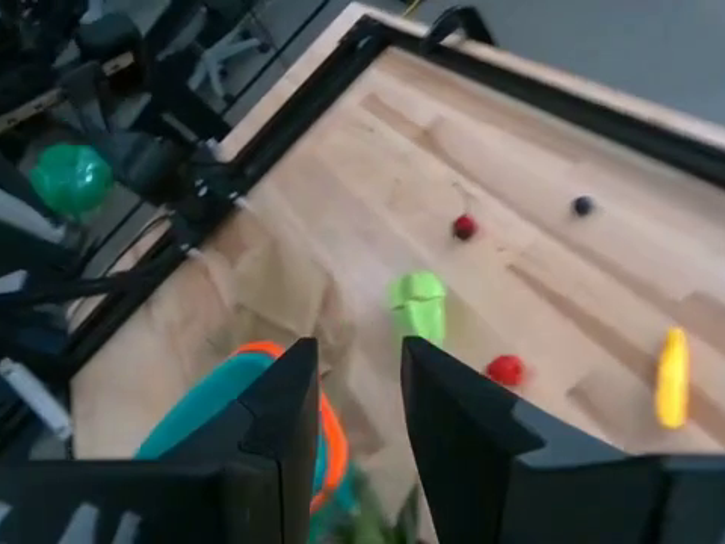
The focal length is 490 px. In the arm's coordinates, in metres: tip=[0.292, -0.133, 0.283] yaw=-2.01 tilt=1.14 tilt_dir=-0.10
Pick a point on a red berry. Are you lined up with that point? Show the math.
Red berry: pixel (506, 369)
Where the gripper would land, going straight down: below the picture
Error right in the picture ≈ -0.034 m
Error up in the picture ≈ 0.118 m
Picture right, in the arm's axes = (cos(yaw), sin(yaw)) = (cos(-2.01), sin(-2.01)) = (-0.425, -0.905)
Picture up, in the arm's axes = (-sin(yaw), cos(yaw)) = (0.905, -0.425)
Move = error right × picture right + error up × picture up = -0.034 × (-0.425, -0.905) + 0.118 × (0.905, -0.425) = (0.121, -0.019) m
New position = tip + move = (0.292, -0.133) + (0.121, -0.019) = (0.413, -0.152) m
Distance to move = √(0.121² + (-0.019)²) = 0.122 m
Lined up (within 0.02 m)? 0.122 ≥ 0.02, so no
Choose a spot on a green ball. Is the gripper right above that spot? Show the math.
Green ball: pixel (73, 171)
Where the gripper would land, going straight down: below the picture
Error right in the picture ≈ -0.207 m
Error up in the picture ≈ 0.198 m
Picture right, in the arm's axes = (cos(yaw), sin(yaw)) = (cos(-2.01), sin(-2.01)) = (-0.425, -0.905)
Picture up, in the arm's axes = (-sin(yaw), cos(yaw)) = (0.905, -0.425)
Move = error right × picture right + error up × picture up = -0.207 × (-0.425, -0.905) + 0.198 × (0.905, -0.425) = (0.267, 0.103) m
New position = tip + move = (0.292, -0.133) + (0.267, 0.103) = (0.559, -0.030) m
Distance to move = √(0.267² + 0.103²) = 0.286 m
Lined up (within 0.02 m)? 0.286 ≥ 0.02, so no
